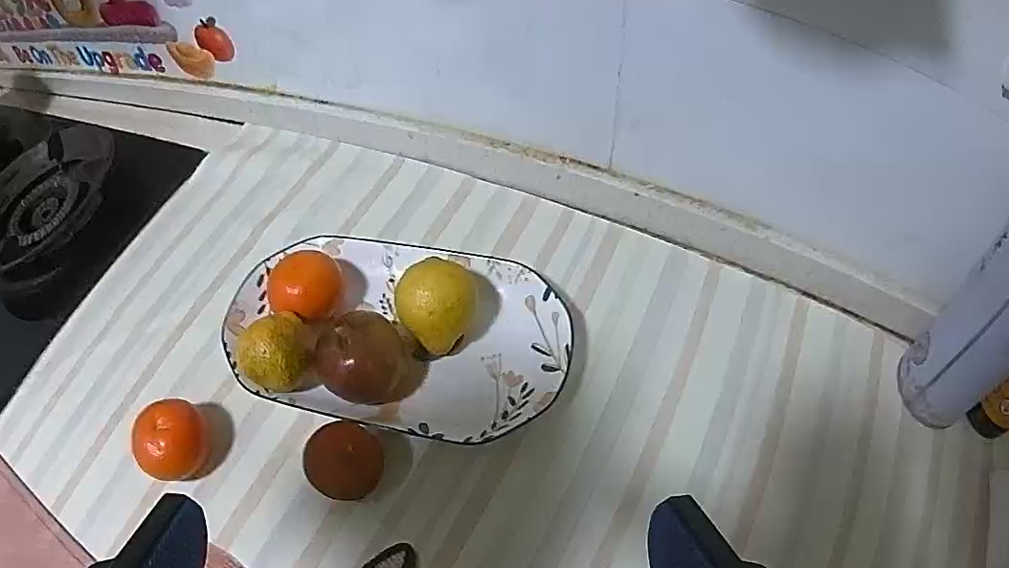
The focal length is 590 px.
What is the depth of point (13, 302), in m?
0.56
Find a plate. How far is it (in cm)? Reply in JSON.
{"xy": [511, 363], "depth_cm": 43.3}
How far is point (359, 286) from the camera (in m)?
0.49
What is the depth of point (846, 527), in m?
0.33
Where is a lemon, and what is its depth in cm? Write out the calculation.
Location: (437, 289)
Opposite edges: (407, 270), (466, 330)
Apparent size = √((466 - 407)² + (330 - 270)²) = 84 px
Physical size ≈ 5.9 cm
Depth = focal length × physical size / apparent size = 590 × 5.9 / 84 = 41.4 cm
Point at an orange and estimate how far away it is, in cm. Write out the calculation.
Location: (303, 281)
Opposite edges: (268, 285), (342, 285)
Apparent size = 342 - 268 = 74 px
Physical size ≈ 5.8 cm
Depth = focal length × physical size / apparent size = 590 × 5.8 / 74 = 46.2 cm
